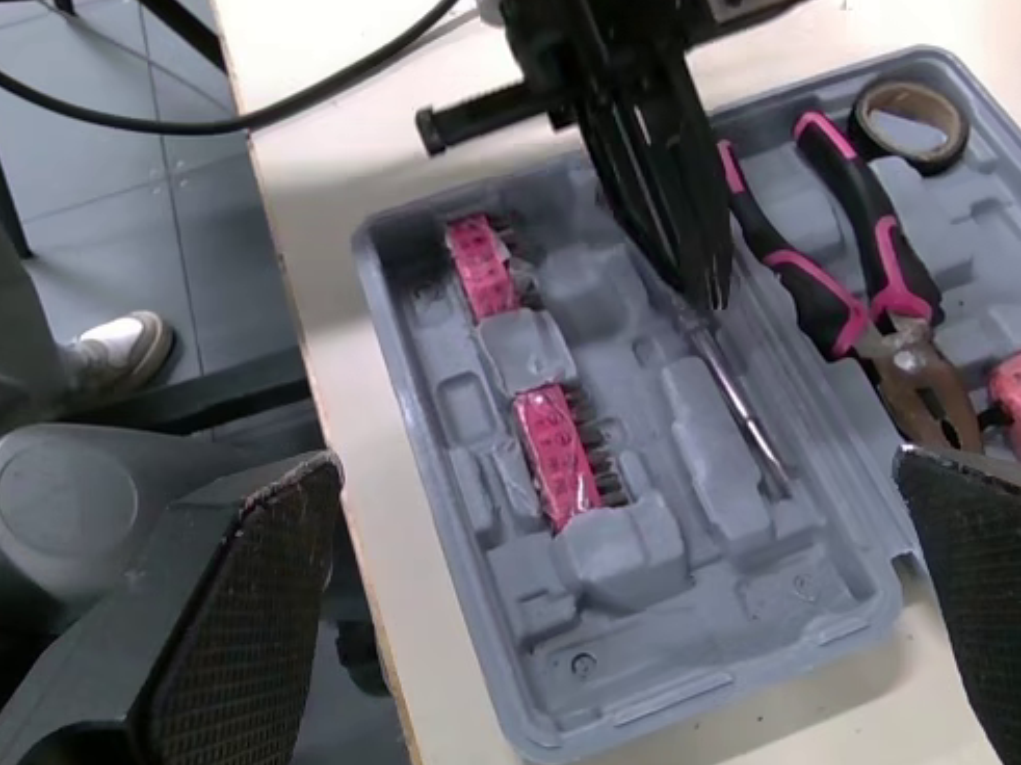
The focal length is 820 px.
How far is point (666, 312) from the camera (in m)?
0.28
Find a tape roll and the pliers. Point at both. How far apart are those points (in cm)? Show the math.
Tape roll: at (895, 113), depth ≈ 31.8 cm
Pliers: at (886, 331), depth ≈ 27.4 cm
Offset in the image plane ≈ 9.4 cm
Depth offset = 31.8 - 27.4 = 4.4 cm
Distance = sqrt(offset in the image plane^2 + depth offset^2) = sqrt(9.4^2 + 4.4^2) = 10.4 cm
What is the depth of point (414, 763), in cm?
23.2
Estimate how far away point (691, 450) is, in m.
0.25
